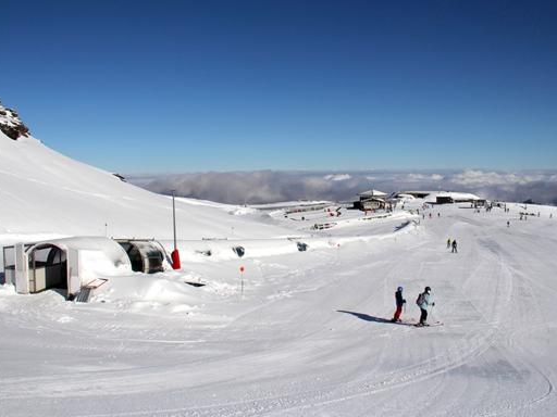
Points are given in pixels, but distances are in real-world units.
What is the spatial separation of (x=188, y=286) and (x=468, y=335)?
32.0 feet

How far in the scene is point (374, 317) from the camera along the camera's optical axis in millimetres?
14836

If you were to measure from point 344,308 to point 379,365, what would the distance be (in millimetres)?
5985

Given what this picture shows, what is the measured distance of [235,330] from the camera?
13041 mm

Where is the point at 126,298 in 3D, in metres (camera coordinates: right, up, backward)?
(-5.01, -2.96, -15.18)

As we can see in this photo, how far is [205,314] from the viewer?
14.6m

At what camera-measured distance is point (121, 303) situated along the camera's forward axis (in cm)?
1484

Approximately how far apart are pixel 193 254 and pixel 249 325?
1184cm

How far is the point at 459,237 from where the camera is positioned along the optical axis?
45.4 m

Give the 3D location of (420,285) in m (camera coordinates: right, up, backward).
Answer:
(6.57, -3.55, -21.27)

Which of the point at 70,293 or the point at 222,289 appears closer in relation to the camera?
the point at 70,293

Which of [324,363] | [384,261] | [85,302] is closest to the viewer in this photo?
[324,363]

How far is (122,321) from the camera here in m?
13.3

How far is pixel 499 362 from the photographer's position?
34.4ft

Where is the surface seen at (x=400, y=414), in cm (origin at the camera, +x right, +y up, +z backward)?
(202, -341, -759)

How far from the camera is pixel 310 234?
4774 cm

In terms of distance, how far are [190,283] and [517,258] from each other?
899 inches

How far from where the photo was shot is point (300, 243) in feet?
104

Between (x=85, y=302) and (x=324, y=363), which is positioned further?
(x=85, y=302)

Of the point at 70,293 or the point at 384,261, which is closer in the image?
the point at 70,293

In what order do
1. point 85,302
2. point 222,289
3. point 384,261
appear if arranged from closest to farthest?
point 85,302, point 222,289, point 384,261

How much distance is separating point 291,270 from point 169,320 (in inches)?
479

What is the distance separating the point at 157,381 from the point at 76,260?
8.02 metres
